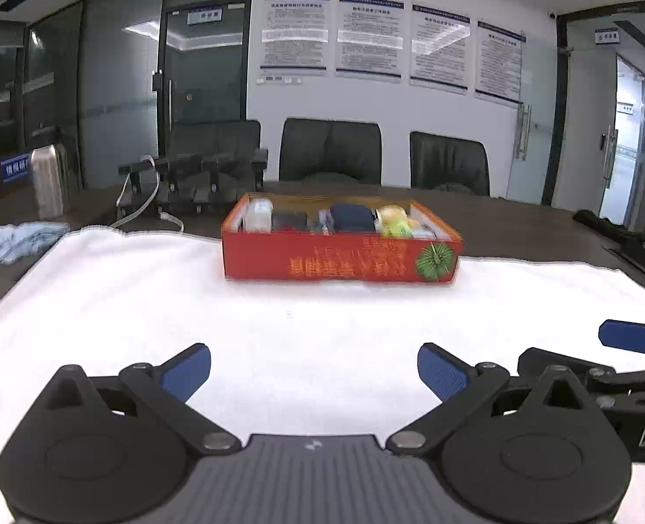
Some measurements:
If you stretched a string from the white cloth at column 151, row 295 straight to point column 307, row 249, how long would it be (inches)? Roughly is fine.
around 8 in
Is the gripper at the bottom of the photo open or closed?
Open
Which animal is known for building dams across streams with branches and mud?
The beaver
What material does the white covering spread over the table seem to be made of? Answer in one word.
Fabric
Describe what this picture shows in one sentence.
A black gripper with blue pads faces a table covered in white cloth, where a red box of assorted small items sits in front of black chairs and a wall of posters.
